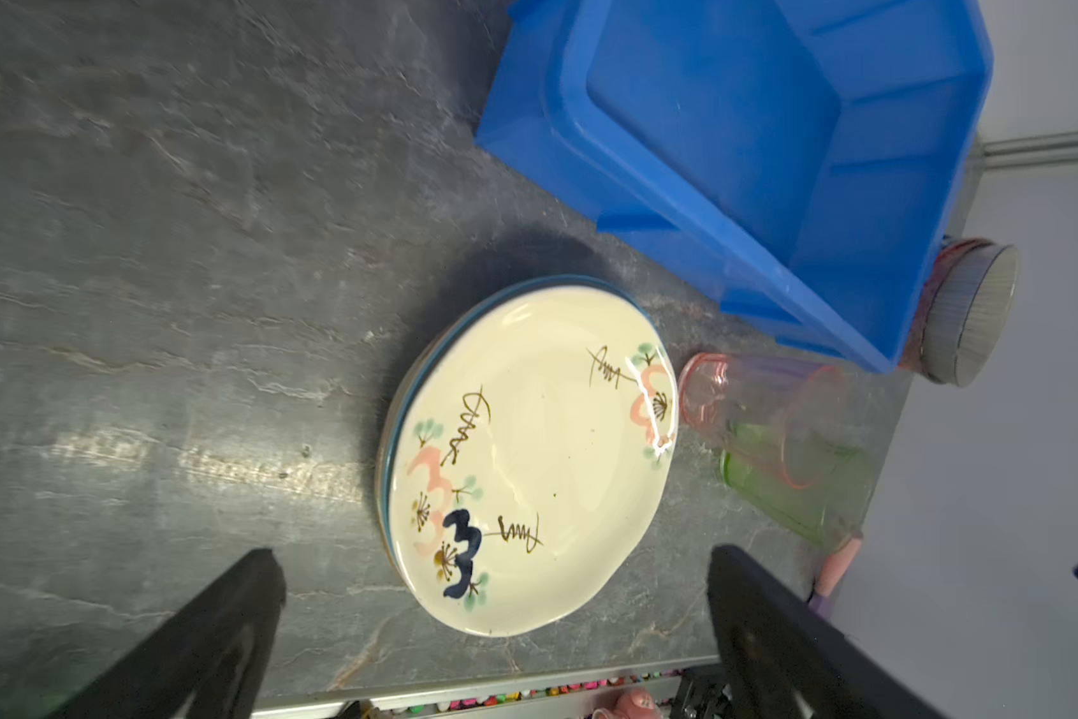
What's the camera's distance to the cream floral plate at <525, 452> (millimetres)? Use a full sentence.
Relative to the camera, the cream floral plate at <525, 452> sits at a depth of 261 mm.
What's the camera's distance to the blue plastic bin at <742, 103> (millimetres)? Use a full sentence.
Relative to the camera, the blue plastic bin at <742, 103> sits at a depth of 338 mm.
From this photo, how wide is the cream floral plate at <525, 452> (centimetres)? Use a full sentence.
The real width of the cream floral plate at <525, 452> is roughly 19.6 cm.
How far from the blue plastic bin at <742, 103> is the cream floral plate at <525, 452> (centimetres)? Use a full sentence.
Measured in 3D, the distance from the cream floral plate at <525, 452> to the blue plastic bin at <742, 103> is 30.4 cm.
